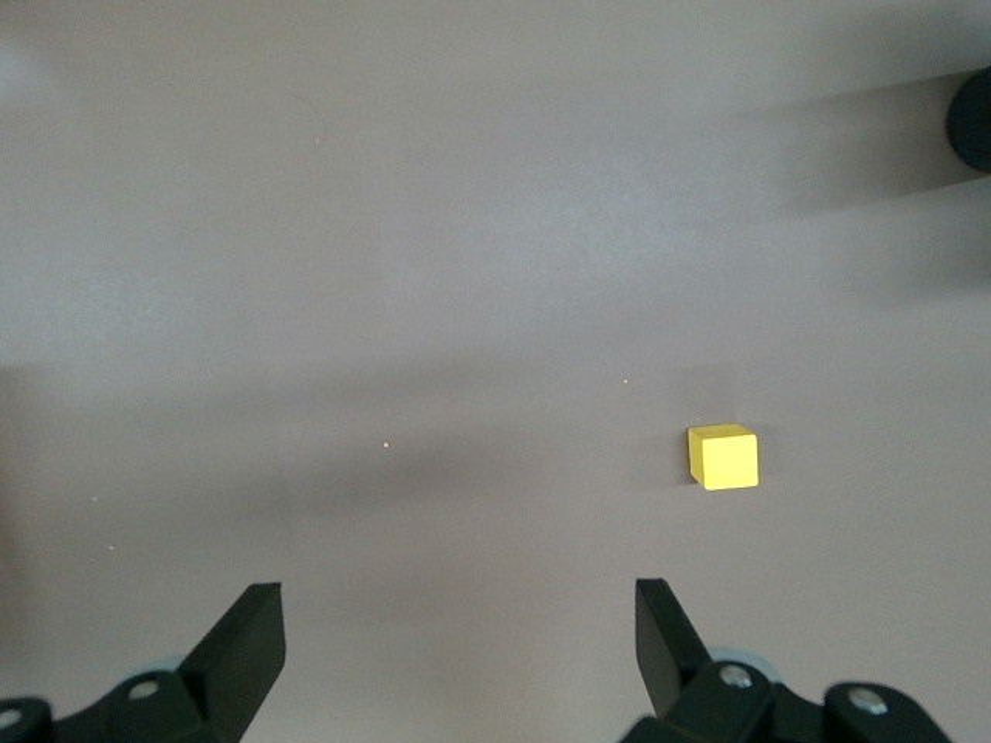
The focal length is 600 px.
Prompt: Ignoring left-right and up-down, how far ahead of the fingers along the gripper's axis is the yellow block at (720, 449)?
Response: 38.0 cm.

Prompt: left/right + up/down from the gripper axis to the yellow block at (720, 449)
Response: 21.8 cm right, 5.4 cm down.

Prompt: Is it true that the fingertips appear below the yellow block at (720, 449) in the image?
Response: Yes.

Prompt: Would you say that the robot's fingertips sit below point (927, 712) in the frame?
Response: No.

